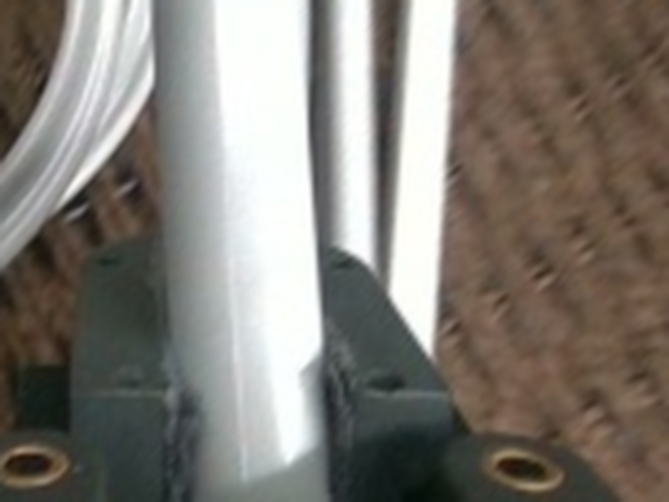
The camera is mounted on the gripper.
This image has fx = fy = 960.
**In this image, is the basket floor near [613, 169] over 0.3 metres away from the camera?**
no

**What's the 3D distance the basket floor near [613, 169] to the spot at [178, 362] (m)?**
0.145 metres

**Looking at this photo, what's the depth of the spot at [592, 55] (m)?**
0.212 metres

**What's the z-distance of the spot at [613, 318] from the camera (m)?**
0.202 metres

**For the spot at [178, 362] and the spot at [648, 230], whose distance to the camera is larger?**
the spot at [648, 230]

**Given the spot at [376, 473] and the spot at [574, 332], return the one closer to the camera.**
the spot at [376, 473]

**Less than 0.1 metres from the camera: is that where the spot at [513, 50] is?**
no

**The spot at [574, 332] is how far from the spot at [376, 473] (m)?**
0.127 metres

